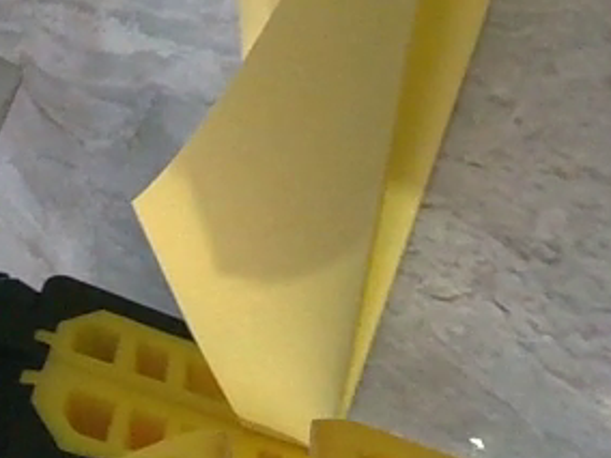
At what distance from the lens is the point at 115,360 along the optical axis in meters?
0.176

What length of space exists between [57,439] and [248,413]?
3.9cm

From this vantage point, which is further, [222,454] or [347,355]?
[347,355]

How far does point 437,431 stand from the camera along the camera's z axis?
0.162 meters

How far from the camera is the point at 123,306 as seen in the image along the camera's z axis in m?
0.188

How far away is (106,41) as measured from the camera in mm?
231

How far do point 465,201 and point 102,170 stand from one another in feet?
0.453

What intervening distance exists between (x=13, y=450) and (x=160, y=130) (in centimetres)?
9.6

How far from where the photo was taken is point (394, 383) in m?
0.169

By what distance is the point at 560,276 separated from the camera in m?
0.133

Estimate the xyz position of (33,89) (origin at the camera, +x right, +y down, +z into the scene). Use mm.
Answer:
(-93, -48, 279)

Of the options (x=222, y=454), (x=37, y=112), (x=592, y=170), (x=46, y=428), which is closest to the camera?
(x=222, y=454)

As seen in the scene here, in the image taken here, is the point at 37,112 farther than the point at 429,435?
Yes

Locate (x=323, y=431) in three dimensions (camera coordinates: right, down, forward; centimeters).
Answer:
(0.2, 2.1, 9.0)

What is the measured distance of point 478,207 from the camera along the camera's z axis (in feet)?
0.468

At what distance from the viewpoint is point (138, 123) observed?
0.226 m

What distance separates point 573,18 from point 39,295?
0.121 m
